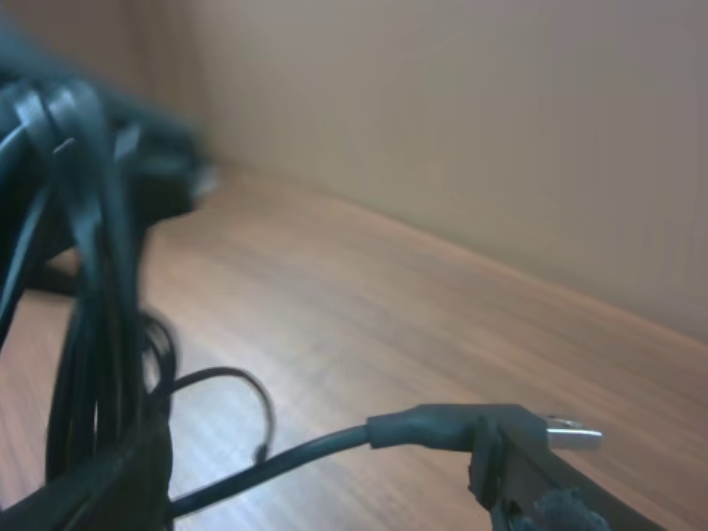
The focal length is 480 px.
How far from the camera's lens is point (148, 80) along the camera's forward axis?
35.78 inches

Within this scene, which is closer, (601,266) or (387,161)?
(601,266)

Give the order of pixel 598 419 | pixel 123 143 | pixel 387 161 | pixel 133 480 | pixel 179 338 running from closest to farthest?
pixel 133 480 < pixel 123 143 < pixel 598 419 < pixel 179 338 < pixel 387 161

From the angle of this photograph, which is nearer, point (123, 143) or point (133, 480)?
point (133, 480)

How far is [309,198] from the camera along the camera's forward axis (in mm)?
889

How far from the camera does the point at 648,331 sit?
1.896 ft

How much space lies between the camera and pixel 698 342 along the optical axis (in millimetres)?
560

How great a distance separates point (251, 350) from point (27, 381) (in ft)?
0.876

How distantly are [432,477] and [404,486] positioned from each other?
28 millimetres

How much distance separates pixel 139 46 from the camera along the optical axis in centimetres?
87.4

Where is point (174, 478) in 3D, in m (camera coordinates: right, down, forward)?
(-0.169, 0.201, 0.441)

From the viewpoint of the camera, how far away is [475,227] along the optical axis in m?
0.716

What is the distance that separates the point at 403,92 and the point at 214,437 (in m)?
0.518

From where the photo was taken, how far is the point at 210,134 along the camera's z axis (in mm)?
1054

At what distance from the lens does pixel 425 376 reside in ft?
1.751

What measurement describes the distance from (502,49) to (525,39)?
30 millimetres

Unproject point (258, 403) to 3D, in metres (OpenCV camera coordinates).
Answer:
(-0.103, 0.148, 0.510)
